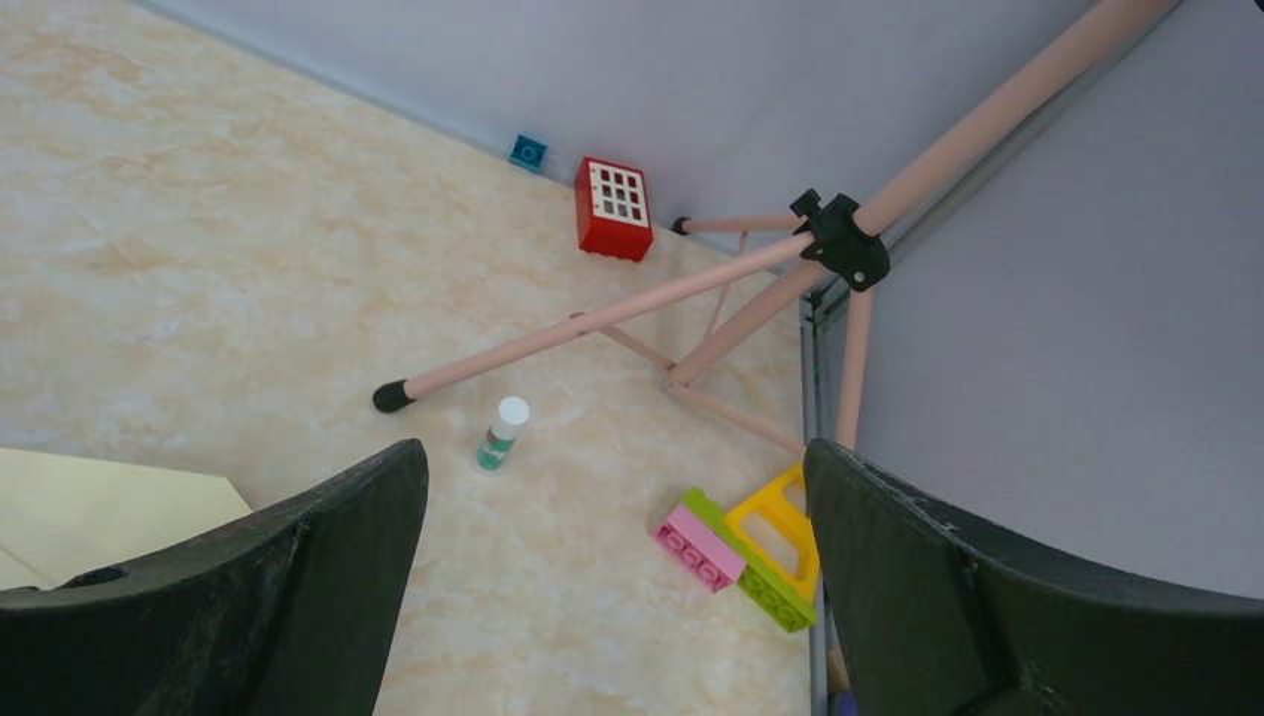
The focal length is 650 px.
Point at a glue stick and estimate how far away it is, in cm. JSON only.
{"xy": [512, 410], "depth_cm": 39.7}
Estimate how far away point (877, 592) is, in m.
0.106
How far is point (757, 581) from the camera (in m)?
0.470
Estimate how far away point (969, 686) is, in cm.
7.8
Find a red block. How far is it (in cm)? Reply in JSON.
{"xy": [611, 202], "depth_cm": 61.3}
